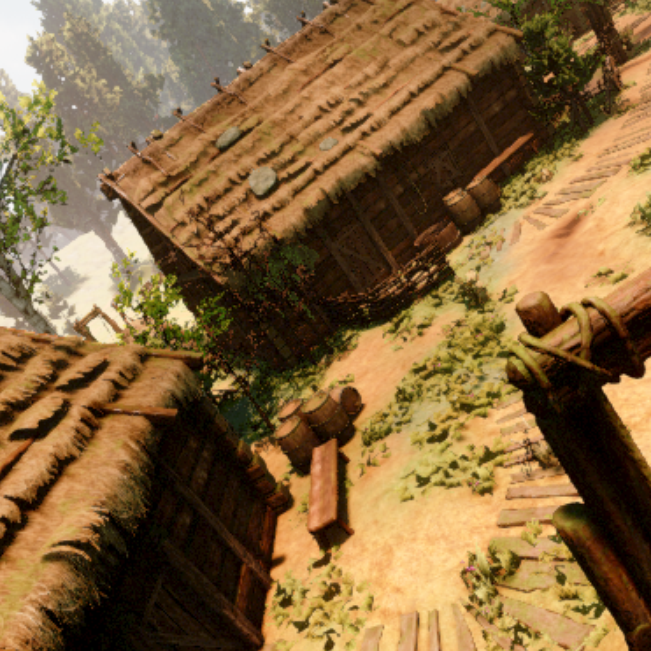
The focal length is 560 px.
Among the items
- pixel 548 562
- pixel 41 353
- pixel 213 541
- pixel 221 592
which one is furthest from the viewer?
pixel 41 353

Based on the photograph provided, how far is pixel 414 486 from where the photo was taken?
8.57 meters

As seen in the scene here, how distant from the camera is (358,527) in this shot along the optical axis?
864 cm

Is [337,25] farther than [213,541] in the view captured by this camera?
Yes

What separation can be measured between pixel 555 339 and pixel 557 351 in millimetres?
82

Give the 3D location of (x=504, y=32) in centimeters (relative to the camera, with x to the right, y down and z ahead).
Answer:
(548, -905, 1976)

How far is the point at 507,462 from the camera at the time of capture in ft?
26.7

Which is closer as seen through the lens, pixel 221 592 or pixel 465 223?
pixel 221 592

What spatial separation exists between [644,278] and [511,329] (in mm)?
8606

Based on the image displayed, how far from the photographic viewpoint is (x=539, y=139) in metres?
20.8

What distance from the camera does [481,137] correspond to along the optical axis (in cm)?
1983

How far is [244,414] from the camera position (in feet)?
53.7

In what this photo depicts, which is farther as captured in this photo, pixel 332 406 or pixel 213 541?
pixel 332 406

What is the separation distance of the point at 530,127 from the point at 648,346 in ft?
63.4

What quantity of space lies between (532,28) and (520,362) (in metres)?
18.0

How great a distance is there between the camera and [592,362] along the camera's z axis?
10.4 feet

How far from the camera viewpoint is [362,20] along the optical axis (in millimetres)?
20998

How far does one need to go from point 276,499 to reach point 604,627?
6.05 m

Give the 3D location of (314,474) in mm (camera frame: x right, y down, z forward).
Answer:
(-206, 2669, 9732)

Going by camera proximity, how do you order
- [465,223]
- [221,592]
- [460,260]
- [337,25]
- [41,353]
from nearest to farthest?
[221,592] < [41,353] < [460,260] < [465,223] < [337,25]

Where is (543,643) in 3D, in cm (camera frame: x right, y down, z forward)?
(220, 324, 559)

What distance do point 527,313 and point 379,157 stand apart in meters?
15.3

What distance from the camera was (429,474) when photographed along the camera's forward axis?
859 centimetres
